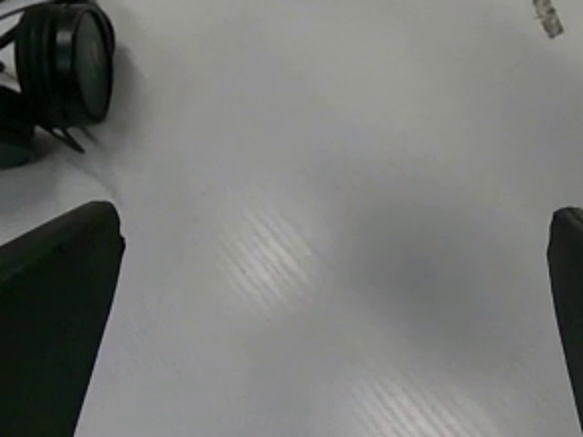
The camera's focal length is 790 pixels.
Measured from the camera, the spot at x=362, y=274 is 37.2 cm away.
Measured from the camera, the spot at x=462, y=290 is 35.6 cm away.
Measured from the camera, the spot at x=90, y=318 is 13.9 cm away.
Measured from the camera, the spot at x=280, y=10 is 45.6 cm away.
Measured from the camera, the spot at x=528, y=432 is 32.3 cm away.
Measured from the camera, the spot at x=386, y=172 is 39.2 cm away.
